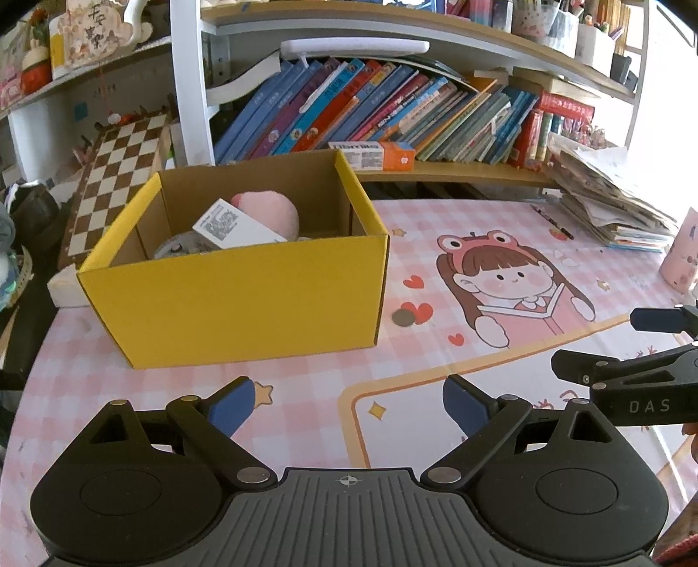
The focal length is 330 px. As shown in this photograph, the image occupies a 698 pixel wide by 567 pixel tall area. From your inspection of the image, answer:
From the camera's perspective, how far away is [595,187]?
1.457 feet

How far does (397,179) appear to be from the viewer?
0.533m

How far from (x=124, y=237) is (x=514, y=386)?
39.6 centimetres

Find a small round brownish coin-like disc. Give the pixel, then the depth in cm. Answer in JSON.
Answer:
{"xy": [404, 318], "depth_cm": 32.8}

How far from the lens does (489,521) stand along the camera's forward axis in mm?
44

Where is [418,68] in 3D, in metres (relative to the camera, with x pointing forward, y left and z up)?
(0.464, -0.122, 0.417)

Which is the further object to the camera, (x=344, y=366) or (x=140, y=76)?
(x=140, y=76)

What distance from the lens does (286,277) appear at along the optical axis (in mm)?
225

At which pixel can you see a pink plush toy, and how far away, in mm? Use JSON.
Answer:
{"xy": [271, 212], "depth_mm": 347}

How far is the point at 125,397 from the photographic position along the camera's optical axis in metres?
0.239

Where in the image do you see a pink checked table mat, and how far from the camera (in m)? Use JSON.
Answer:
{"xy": [306, 393], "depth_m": 0.261}

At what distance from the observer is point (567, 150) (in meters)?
0.484

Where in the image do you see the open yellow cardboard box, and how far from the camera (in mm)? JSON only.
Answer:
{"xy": [244, 297], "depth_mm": 230}

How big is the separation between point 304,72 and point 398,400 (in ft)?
1.675

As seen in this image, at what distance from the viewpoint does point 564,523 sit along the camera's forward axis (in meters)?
0.039

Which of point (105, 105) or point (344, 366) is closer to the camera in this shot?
point (344, 366)

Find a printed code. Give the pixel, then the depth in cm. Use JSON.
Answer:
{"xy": [222, 221], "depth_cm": 27.6}

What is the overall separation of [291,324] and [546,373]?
0.818ft

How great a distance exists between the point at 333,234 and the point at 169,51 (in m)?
0.602

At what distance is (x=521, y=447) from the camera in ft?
0.269

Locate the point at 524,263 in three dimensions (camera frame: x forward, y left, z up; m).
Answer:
(0.415, -0.247, 0.054)

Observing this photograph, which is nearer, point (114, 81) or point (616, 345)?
point (616, 345)

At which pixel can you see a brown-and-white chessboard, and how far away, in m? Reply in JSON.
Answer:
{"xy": [118, 183], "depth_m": 0.365}
